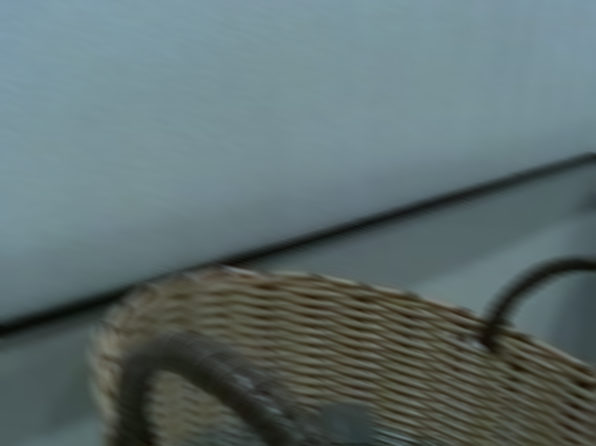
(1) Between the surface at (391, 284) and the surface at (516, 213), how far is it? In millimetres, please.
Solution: 305 mm
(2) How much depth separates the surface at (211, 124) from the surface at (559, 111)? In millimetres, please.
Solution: 405 mm
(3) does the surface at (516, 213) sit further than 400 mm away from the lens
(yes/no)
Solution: Yes
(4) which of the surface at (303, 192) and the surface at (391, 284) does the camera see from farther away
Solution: The surface at (391, 284)
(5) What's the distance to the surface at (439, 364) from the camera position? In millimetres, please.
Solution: 449 mm
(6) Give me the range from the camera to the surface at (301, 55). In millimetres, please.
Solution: 555 mm
